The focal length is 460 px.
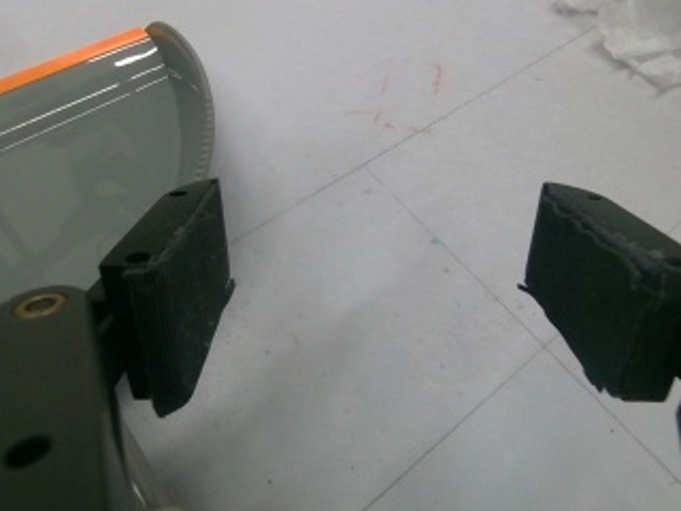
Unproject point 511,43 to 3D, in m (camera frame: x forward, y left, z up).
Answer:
(0.217, -0.082, 0.101)

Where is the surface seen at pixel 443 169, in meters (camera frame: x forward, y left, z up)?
(0.182, -0.041, 0.034)

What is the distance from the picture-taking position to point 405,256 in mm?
163

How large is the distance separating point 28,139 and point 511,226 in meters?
0.191

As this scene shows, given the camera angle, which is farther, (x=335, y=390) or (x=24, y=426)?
(x=335, y=390)

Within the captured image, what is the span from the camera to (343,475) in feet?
0.421

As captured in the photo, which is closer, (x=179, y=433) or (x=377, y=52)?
(x=179, y=433)

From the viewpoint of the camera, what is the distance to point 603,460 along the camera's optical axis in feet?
0.426

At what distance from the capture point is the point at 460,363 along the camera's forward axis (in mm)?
144

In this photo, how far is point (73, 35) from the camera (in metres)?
0.219

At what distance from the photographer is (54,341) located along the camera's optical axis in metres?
0.067

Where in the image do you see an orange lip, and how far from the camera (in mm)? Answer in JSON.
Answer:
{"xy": [30, 77], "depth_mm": 195}

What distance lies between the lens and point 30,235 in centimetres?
16.4

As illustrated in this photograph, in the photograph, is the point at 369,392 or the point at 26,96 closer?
the point at 369,392

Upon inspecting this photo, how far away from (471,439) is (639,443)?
4.9 centimetres

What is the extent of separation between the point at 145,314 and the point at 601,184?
0.172 m

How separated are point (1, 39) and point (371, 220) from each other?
0.641 ft

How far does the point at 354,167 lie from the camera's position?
182 mm
